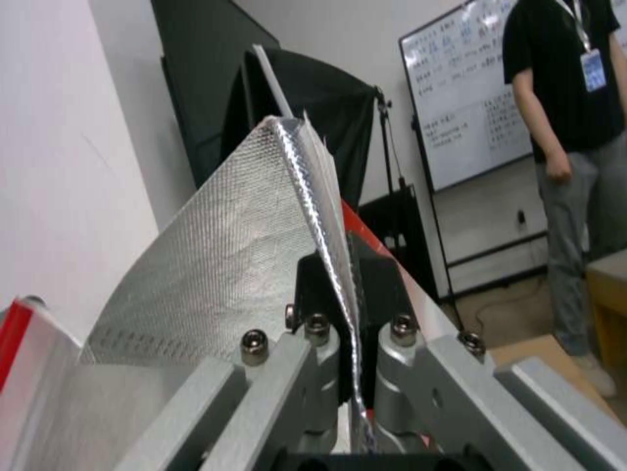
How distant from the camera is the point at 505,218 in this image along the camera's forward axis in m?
2.489

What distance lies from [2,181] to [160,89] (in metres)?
0.519

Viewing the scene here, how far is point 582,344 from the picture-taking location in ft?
5.021

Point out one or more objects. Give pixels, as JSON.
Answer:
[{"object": "bag", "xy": [228, 275]}]

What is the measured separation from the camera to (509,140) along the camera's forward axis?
2161 mm

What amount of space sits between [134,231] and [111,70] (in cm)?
33.5

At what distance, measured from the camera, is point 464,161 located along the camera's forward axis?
2.244 m

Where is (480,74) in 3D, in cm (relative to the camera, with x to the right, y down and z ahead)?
(113.6, -84.3, 214.9)

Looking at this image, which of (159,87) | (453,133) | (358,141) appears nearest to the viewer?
(159,87)

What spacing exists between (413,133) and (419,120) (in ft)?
0.619

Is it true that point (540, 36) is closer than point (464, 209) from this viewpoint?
Yes

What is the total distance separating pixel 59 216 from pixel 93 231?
0.398 ft

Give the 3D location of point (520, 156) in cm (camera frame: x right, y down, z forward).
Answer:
(142.1, -42.2, 216.7)

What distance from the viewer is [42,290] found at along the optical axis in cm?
98.8

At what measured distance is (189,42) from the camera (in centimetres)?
84.5

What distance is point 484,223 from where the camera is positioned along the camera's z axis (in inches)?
99.64

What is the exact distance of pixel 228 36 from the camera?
1.067 metres

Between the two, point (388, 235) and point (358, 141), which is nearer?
point (358, 141)
